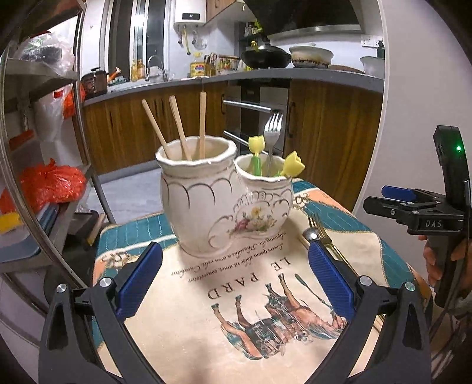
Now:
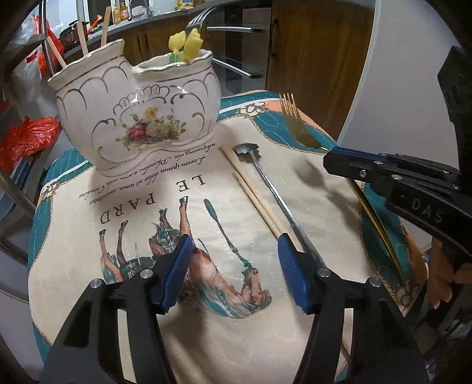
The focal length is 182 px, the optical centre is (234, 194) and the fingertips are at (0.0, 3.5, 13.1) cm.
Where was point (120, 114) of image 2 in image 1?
[237, 212]
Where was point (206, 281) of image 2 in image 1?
[312, 323]
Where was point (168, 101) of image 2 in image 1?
[270, 205]
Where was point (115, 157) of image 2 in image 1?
[219, 244]
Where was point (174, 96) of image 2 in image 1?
[276, 202]
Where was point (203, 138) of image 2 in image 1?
[276, 228]
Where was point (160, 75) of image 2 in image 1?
[268, 185]
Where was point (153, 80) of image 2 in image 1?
[260, 187]
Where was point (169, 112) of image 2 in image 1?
[269, 213]
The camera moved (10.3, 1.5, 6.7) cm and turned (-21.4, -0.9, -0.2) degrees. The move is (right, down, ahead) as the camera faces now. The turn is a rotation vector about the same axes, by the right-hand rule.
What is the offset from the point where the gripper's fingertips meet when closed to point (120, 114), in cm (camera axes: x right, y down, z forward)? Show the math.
Match in image 1: (237, 212)
Lens distortion: too large to triangulate
Depth ~ 12.2 cm
Right of the camera ~ -9.7 cm
Down from the camera ~ -6.8 cm
Offset = (right, down, depth) - fingertips = (-9.7, -6.8, 12.2) - (0.0, 3.5, 13.1) = (-9.7, -10.3, -0.9) cm
Would the fingertips close on that exact spot? no
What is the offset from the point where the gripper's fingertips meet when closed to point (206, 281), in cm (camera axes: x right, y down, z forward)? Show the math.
Match in image 1: (312, 323)
Lens distortion: too large to triangulate
Depth ~ 11.3 cm
Right of the camera ~ -1.9 cm
Down from the camera ~ 6.0 cm
Offset = (right, down, depth) - fingertips = (-1.9, 6.0, 11.3) - (0.0, 3.5, 13.1) = (-1.9, 2.5, -1.8) cm
Would the fingertips close on that exact spot? no
